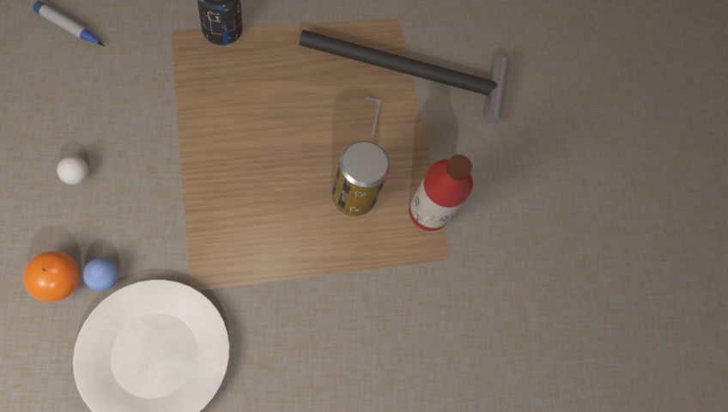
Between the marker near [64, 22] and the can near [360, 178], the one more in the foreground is the can.
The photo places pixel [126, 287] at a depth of 85.0 cm.
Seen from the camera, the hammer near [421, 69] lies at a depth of 102.4 cm.
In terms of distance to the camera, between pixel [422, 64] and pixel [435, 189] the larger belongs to pixel [422, 64].
